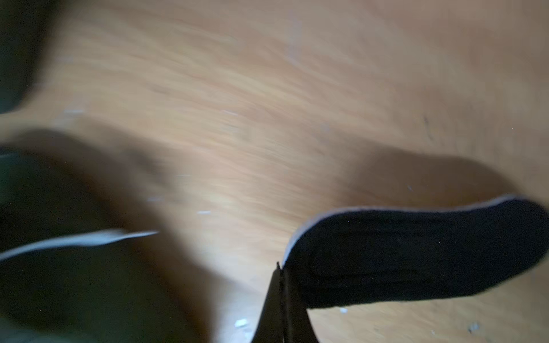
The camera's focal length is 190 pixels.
<question>The pale-edged black insole at x=416, y=252 vs the surface at x=223, y=20, which is nearer the lens?</question>
<answer>The pale-edged black insole at x=416, y=252.</answer>
<question>Which one is more in the foreground, the surface at x=451, y=151 or the surface at x=303, y=322?</question>
<answer>The surface at x=303, y=322.</answer>
<question>How far off is the surface at x=232, y=256 from whoever took this picture (m)?</question>
<answer>0.168 m.</answer>
